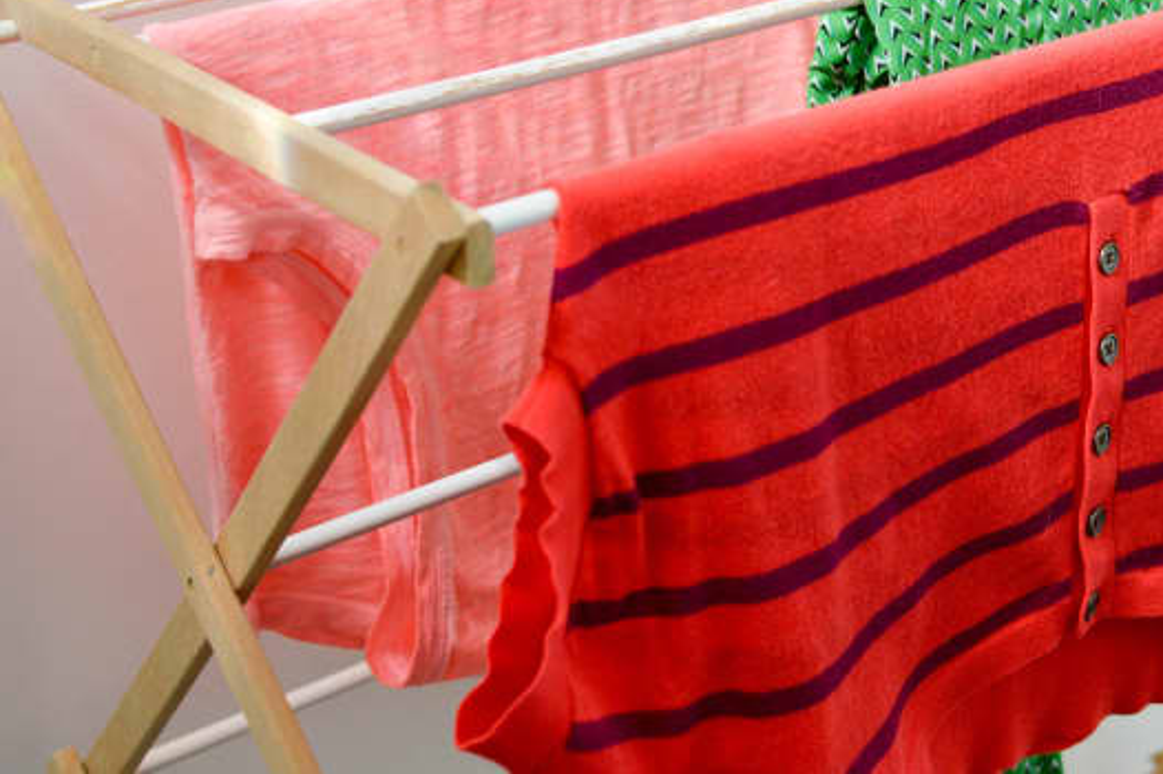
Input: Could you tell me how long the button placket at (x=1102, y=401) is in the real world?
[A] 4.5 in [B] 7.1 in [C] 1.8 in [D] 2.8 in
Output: [B] 7.1 in
